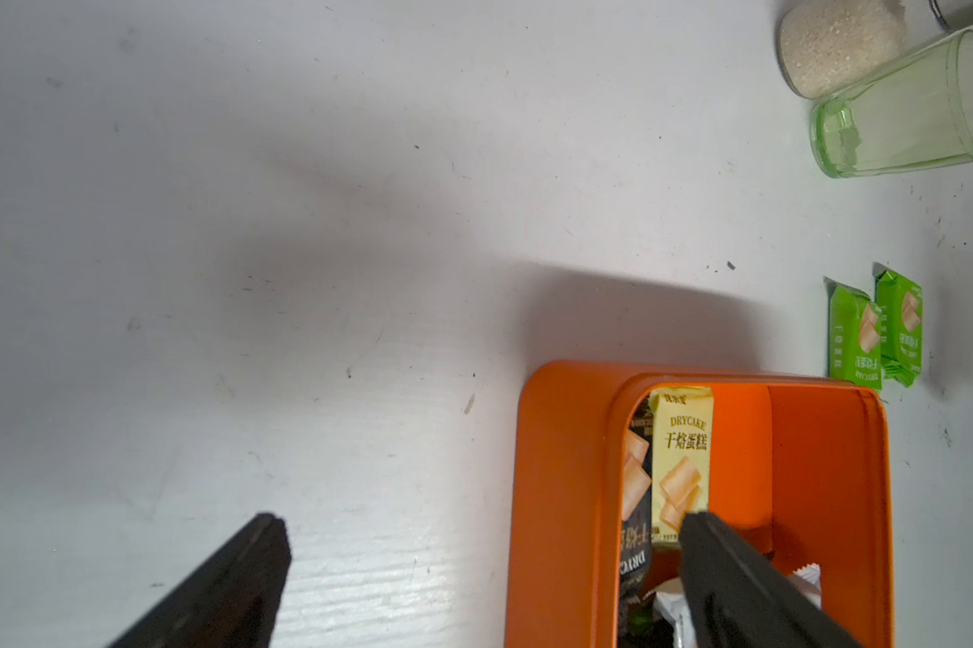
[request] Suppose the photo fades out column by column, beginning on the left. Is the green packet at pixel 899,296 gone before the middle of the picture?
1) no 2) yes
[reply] 1
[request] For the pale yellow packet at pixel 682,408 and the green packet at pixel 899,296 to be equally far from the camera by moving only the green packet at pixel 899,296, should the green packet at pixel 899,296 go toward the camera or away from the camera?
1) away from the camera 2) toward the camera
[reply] 2
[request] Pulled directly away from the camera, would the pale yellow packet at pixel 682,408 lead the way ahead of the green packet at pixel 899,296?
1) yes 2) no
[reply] 2
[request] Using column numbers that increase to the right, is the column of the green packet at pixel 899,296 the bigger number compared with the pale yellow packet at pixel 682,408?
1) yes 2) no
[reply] 1
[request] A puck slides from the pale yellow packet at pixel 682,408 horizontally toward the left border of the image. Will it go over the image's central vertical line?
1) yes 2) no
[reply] 1
